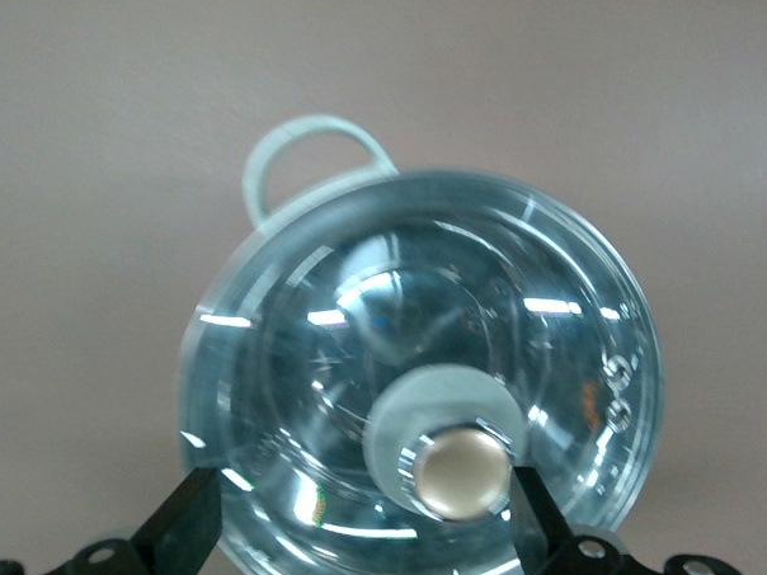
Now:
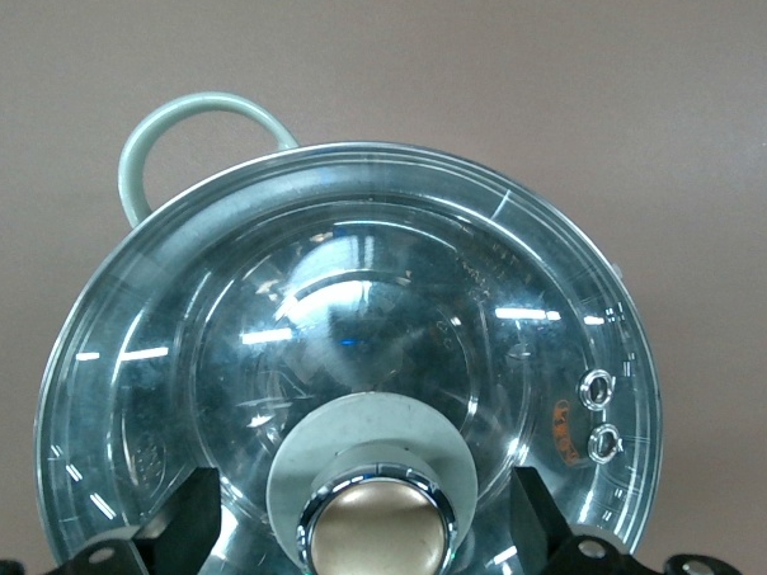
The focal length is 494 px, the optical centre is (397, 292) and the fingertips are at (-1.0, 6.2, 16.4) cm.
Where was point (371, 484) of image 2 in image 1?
[458, 432]
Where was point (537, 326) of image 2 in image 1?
[559, 318]
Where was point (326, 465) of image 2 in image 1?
[421, 417]
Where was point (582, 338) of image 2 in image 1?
[601, 328]
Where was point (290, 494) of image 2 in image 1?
[390, 439]
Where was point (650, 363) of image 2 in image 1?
[658, 354]
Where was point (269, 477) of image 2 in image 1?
[374, 426]
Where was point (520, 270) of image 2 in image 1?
[547, 269]
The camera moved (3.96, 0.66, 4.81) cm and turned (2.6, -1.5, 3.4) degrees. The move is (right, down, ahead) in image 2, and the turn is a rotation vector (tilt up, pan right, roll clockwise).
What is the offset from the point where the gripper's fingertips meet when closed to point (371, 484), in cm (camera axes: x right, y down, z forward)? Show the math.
Same point in image 1: (458, 432)
Lens distortion: small
Without the rotation = (458, 432) rotated by (-2.6, 1.5, -3.4) degrees = (481, 453)
Disparity in x = 481 - 371 = 110 px
Pixels from centre = 481 - 397 = 84 px
Depth = (focal length * move right - pixels from centre * move ahead) / disparity = (494 * 3.96 - 84 * 4.81) / 110 = (1956.24 - 404.04) / 110 = 1552.2 / 110 = 14.1 cm
Right of the camera = (x - centre x) * depth / focal length = (371 - 397) * 14.1 / 494 = -0.7 cm
Down from the camera = (y - centre y) * depth / focal length = (484 - 292) * 14.1 / 494 = 5.5 cm
From the fingertips = (right, down, depth) - fingertips = (-0.7, 5.5, 14.1) - (-1.0, 6.2, 16.4) = (0.3, -0.7, -2.3) cm
If I closed now, would that point be between the fingertips? yes
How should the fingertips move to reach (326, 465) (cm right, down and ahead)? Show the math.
Same point in image 1: (421, 417)
Lens distortion: small
Without the rotation = (421, 417) rotated by (-2.6, 1.5, -3.4) degrees = (443, 439)
Disparity in x = 443 - 326 = 117 px
Pixels from centre = 443 - 397 = 46 px
Depth = (focal length * move right - pixels from centre * move ahead) / disparity = (494 * 3.96 - 46 * 4.81) / 117 = (1956.24 - 221.26) / 117 = 1734.98 / 117 = 14.8 cm
Right of the camera = (x - centre x) * depth / focal length = (326 - 397) * 14.8 / 494 = -2.1 cm
Down from the camera = (y - centre y) * depth / focal length = (465 - 292) * 14.8 / 494 = 5.2 cm
From the fingertips = (right, down, depth) - fingertips = (-2.1, 5.2, 14.8) - (-1.0, 6.2, 16.4) = (-1.1, -1.0, -1.6) cm
If I closed now, would that point be between the fingertips? maybe
